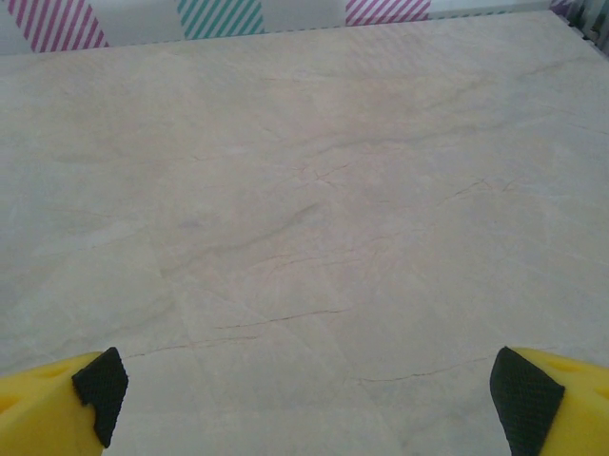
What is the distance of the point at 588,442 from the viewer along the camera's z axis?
6.3 cm

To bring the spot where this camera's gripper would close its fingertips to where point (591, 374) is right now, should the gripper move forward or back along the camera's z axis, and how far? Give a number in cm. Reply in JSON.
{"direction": "back", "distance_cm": 1.9}

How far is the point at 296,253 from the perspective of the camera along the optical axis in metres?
0.201

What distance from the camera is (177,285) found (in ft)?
0.633

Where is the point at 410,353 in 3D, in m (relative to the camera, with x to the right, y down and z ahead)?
(0.048, 0.054, 0.162)

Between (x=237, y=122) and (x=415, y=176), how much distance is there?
138mm

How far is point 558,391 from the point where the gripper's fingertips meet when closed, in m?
0.053

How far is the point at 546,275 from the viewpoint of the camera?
0.181 metres

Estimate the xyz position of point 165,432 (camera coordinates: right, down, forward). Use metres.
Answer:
(-0.054, 0.082, 0.149)

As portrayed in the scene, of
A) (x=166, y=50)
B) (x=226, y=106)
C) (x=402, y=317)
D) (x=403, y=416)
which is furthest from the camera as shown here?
(x=166, y=50)

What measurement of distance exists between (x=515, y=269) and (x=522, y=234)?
2.5cm

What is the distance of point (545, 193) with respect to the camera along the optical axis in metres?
0.214

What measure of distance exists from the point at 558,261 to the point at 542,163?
76 millimetres

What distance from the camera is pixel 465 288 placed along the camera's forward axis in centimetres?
18.0

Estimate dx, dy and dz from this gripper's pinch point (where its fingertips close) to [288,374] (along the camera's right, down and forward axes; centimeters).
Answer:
(-0.6, 2.7, 6.7)

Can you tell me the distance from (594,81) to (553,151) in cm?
10.0

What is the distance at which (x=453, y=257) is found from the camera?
7.53 inches

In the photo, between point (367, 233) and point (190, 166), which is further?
point (190, 166)

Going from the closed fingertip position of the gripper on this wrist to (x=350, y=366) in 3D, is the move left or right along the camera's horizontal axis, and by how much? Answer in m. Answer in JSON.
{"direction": "right", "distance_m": 0.020}

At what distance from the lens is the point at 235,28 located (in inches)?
15.71

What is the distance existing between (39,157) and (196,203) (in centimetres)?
14.1

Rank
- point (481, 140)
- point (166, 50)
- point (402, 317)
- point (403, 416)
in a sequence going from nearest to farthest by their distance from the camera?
point (403, 416)
point (402, 317)
point (481, 140)
point (166, 50)

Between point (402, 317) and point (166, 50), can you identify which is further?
point (166, 50)

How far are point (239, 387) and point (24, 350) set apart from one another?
0.107 meters

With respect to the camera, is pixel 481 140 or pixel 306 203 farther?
pixel 481 140

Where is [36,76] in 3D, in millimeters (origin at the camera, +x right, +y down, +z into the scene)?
(-255, -148, 358)

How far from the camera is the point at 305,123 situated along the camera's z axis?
0.275m
